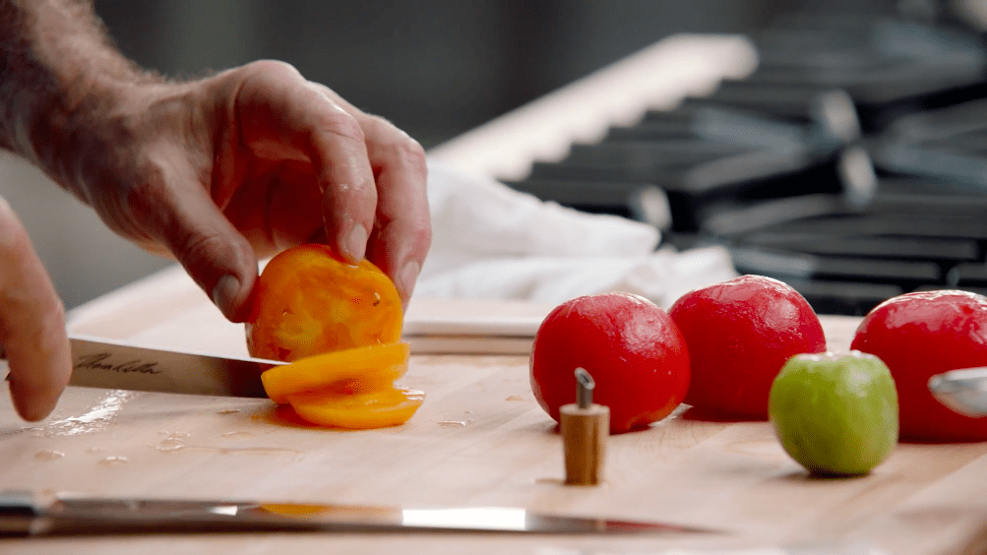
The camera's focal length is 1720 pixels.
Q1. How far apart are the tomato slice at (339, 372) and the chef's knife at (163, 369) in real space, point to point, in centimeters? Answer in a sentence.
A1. The direct distance between the tomato slice at (339, 372) and the chef's knife at (163, 369) works out to 10.9cm.

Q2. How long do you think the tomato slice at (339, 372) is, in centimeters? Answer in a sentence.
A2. The estimated length of the tomato slice at (339, 372) is 7.0cm.

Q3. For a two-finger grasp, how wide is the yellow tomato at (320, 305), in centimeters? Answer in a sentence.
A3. Side to side, the width of the yellow tomato at (320, 305) is about 7.4cm.

